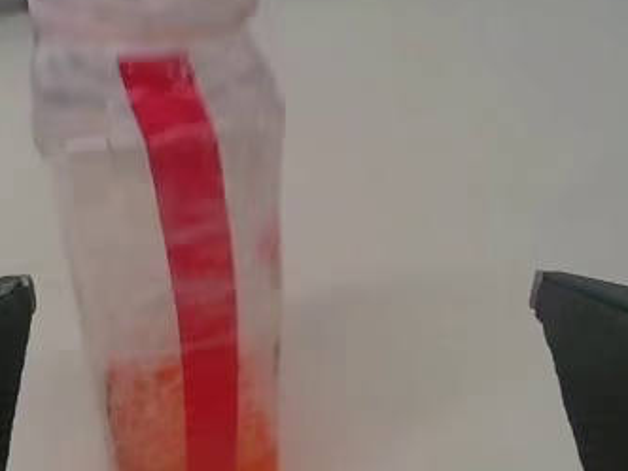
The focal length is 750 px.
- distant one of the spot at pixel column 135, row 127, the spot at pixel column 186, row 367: the spot at pixel column 186, row 367
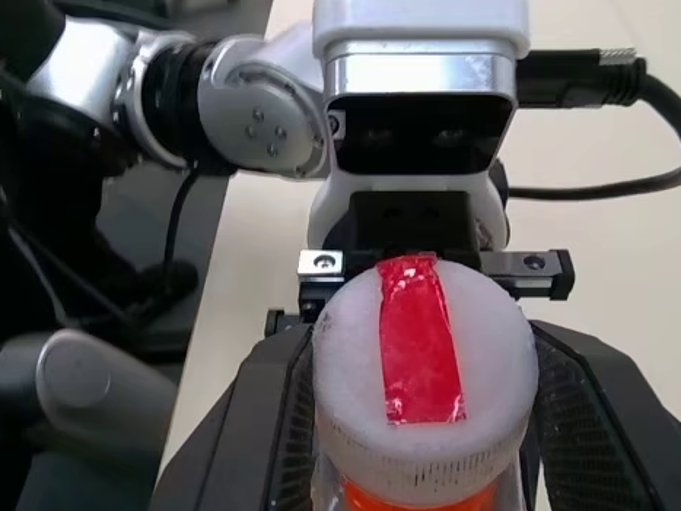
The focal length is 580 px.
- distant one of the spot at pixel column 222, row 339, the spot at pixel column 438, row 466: the spot at pixel column 222, row 339
